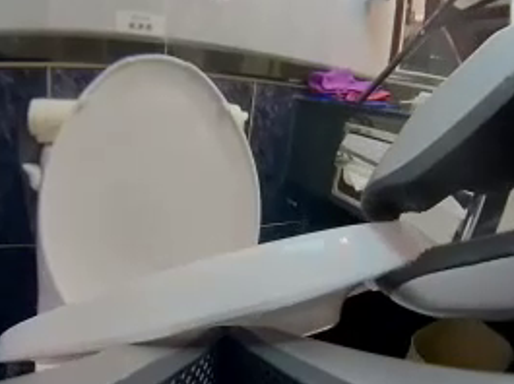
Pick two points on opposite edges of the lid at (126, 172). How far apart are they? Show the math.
Actual span ≈ 33.5 cm
Opposite edges: (39, 201), (243, 134)
Span in pixels = √((243 − 39)² + (201 − 134)²) = 215 px
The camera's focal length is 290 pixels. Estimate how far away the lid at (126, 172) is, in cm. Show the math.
Distance = focal length × actual span ÷ span in pixels = 290 × 33.5 ÷ 215 = 45.2 cm
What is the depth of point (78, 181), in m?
0.403
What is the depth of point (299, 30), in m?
0.696
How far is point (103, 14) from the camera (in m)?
0.524
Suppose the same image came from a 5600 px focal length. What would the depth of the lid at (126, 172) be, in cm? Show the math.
Distance = focal length × actual span ÷ span in pixels = 5600 × 33.5 ÷ 215 = 872.6 cm
